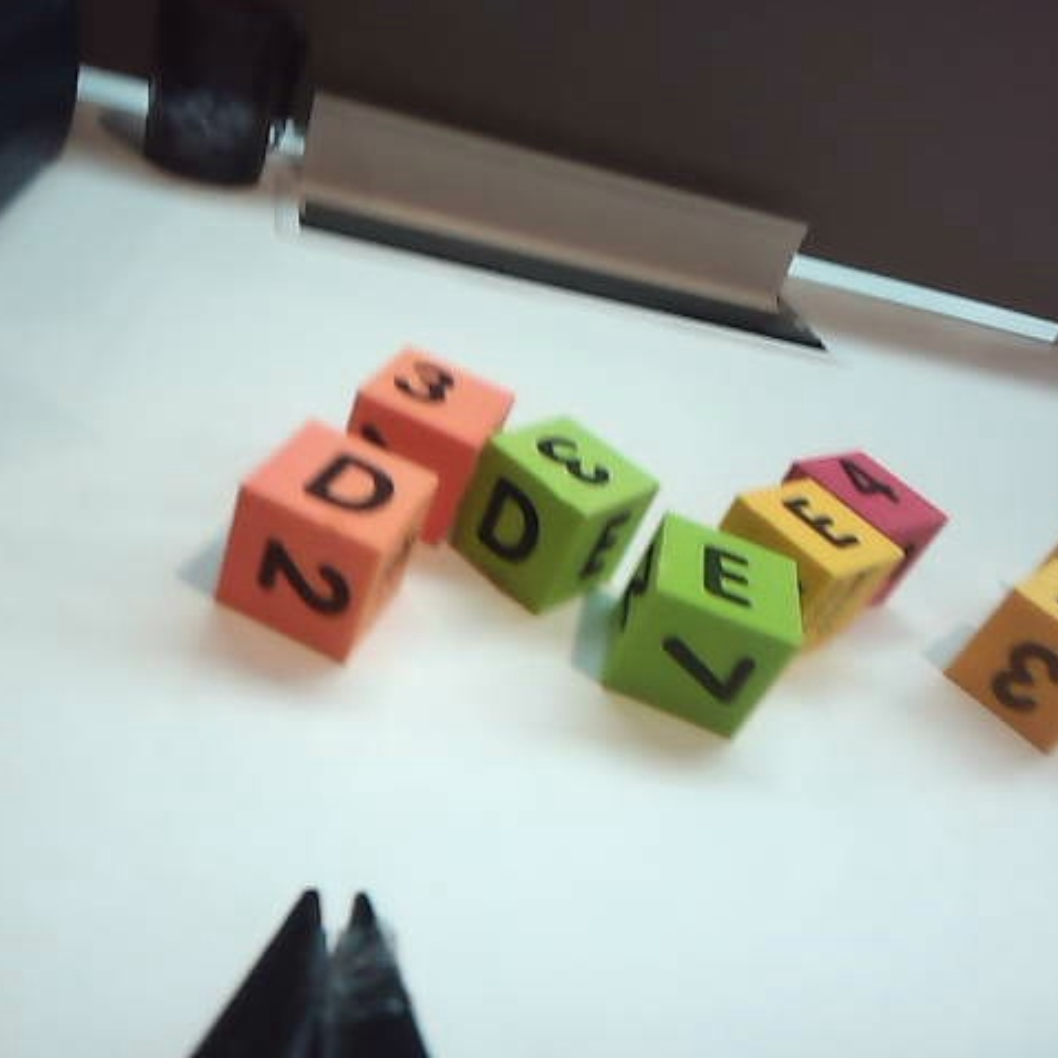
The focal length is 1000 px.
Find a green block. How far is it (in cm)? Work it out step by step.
Location: (556, 503)
Opposite edges: (496, 582), (597, 440)
Size in pixels = sqrt((597 - 496)**2 + (582 - 440)**2) = 174 px
True size ~ 6.8 cm
Depth = focal length * true size / size in pixels = 1000 * 6.8 / 174 = 39.1 cm
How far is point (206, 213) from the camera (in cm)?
58.6
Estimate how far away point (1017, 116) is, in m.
0.737
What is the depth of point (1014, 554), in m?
0.539
